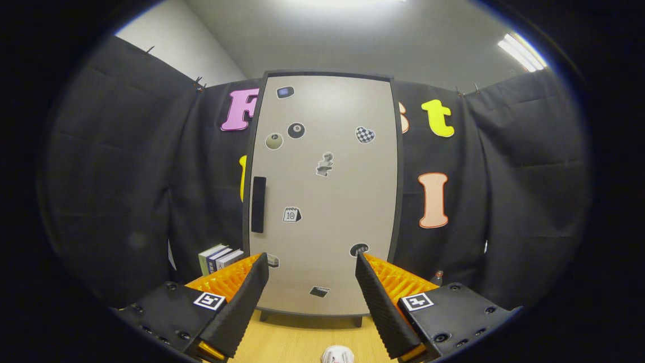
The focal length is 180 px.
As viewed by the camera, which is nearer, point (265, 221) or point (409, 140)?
point (265, 221)

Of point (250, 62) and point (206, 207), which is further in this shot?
point (250, 62)

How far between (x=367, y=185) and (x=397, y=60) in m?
2.31

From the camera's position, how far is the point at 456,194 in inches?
31.71

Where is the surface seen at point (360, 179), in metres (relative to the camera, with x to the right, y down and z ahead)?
(0.086, -0.005, 0.412)

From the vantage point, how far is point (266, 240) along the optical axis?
0.42 metres

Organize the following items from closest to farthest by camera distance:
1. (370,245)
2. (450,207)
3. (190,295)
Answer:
(190,295)
(370,245)
(450,207)

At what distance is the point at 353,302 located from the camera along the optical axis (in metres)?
0.42

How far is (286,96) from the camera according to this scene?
0.44 meters

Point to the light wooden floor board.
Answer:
[285,350]

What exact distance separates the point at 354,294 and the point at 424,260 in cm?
60.8

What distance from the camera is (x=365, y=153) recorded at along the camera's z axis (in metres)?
0.41

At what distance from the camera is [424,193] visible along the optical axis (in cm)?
84.5

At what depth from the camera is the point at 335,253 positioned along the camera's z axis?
0.41 metres

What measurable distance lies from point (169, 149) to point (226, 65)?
5.866ft

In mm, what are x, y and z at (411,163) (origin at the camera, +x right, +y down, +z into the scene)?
(466, -107, 882)

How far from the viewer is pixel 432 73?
1.72 meters

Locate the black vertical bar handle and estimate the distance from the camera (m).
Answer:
[258,204], 0.414 m

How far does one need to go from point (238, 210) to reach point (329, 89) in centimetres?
72.9
